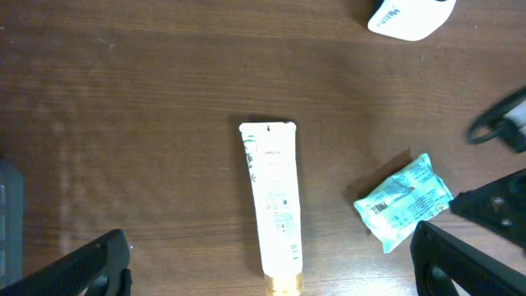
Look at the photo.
Reading the image from its right edge, does the tube at pixel (269,136) come later than the package at pixel (412,196)?
Yes
If a robot told to pick up whichever of the tube at pixel (269,136) or the package at pixel (412,196) is on the right grabbed the wrong one, which did it grab?
The tube
